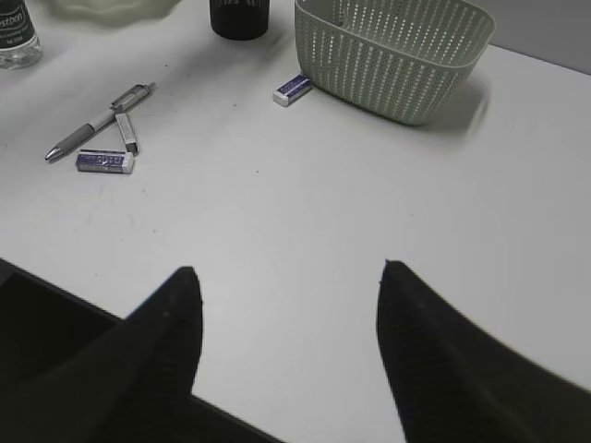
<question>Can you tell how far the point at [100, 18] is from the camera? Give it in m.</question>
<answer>0.589m.</answer>
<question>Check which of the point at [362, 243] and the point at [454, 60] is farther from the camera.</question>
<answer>The point at [454, 60], by depth.</answer>
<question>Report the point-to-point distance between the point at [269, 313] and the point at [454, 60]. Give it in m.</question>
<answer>Estimated: 0.386m.</answer>
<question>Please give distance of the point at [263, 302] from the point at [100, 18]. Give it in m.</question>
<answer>Roughly 0.451m.</answer>
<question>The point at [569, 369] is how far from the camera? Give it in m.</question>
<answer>Depth: 0.352m.</answer>
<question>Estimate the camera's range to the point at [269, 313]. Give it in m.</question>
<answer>Depth: 0.358m.</answer>
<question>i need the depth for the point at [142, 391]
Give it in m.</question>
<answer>It's roughly 0.075m from the lens.</answer>
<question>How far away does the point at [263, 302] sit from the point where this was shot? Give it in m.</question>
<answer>Looks like 0.364m.</answer>
